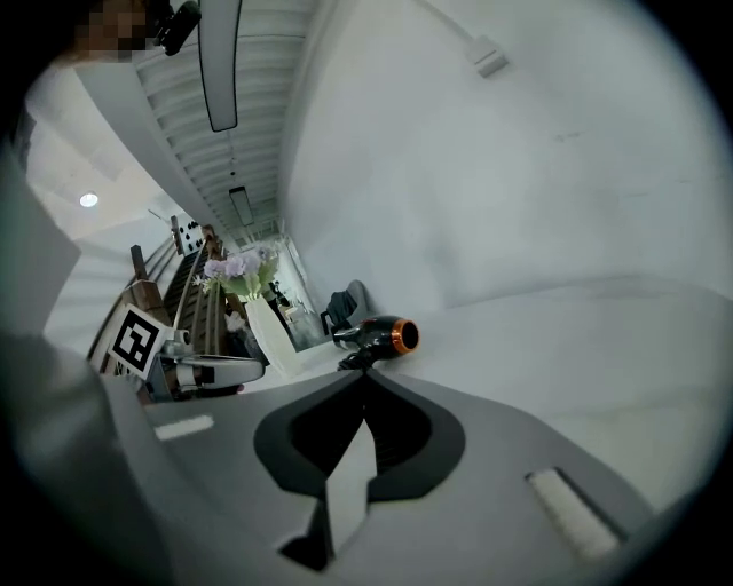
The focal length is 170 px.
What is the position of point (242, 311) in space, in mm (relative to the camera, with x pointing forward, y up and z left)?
(2331, -341, 1932)

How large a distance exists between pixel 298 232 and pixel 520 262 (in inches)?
96.53

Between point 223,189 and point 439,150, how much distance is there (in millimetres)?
2819

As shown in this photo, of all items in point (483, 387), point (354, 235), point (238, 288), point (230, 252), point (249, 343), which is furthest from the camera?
point (230, 252)

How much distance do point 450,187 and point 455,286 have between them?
1.162 feet

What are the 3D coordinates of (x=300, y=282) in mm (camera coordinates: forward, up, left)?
(3956, 186, 1579)

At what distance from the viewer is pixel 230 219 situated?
2.685m

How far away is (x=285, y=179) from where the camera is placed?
183.1 cm

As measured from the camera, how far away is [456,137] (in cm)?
36.8

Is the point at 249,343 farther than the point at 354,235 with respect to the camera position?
Yes

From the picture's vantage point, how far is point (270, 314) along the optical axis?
38.1 centimetres

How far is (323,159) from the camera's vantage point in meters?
0.971

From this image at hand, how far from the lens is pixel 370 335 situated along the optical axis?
30.2 cm

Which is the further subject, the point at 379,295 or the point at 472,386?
the point at 379,295

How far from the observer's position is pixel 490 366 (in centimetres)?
21.0

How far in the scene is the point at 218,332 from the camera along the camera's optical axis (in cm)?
164.3

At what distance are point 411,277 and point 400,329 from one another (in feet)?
1.869
